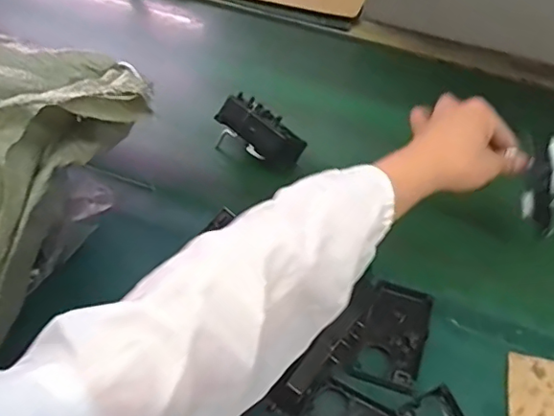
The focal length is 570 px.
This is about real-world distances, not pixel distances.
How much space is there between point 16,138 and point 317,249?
0.269m

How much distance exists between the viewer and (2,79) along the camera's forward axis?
55.5 centimetres

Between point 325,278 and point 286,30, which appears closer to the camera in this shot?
point 325,278

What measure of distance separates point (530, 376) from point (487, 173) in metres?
0.201

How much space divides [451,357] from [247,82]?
0.647 m

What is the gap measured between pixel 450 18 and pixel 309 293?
785 millimetres

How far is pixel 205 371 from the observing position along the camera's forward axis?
348 millimetres

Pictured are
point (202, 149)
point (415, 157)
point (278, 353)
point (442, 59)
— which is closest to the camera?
point (278, 353)

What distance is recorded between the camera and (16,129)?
476mm

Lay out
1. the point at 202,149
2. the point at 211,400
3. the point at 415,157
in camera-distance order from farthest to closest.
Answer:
1. the point at 202,149
2. the point at 415,157
3. the point at 211,400

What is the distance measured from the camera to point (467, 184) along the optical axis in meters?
0.519

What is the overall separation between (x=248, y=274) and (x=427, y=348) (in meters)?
0.244

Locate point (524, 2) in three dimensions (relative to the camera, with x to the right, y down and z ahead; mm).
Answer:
(441, -366, 1021)

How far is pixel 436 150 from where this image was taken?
49.5 cm

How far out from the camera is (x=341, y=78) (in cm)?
97.8

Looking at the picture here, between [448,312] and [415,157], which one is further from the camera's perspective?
[448,312]

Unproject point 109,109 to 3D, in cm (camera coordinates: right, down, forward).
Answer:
(-14.7, -8.7, 50.5)

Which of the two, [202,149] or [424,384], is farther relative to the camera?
[202,149]

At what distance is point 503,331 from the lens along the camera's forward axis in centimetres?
58.3

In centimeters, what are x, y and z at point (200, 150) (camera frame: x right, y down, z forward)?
(-10.2, -7.6, 76.5)

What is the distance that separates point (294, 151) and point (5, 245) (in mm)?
366

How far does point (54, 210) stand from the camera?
1.977 ft

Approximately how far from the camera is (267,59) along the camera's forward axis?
1.008 m
